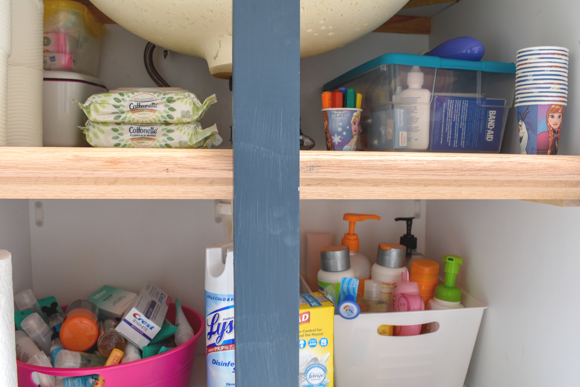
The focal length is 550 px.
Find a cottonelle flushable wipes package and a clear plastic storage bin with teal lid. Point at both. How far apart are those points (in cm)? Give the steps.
Cottonelle flushable wipes package: pixel (146, 107), depth ~ 70.0 cm
Clear plastic storage bin with teal lid: pixel (431, 102), depth ~ 75.3 cm
Gap in the image plane ~ 37.5 cm
Depth gap = 75.3 - 70.0 = 5.3 cm
Straight-line distance = sqrt(gap in the image plane**2 + depth gap**2) = sqrt(37.5**2 + 5.3**2) = 37.9 cm
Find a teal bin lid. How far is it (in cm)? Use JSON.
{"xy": [422, 64], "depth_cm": 74.7}
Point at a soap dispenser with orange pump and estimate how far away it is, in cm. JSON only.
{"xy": [353, 248], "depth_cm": 95.3}
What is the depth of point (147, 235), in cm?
97.6
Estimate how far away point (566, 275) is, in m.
0.72
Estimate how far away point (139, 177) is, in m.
0.55
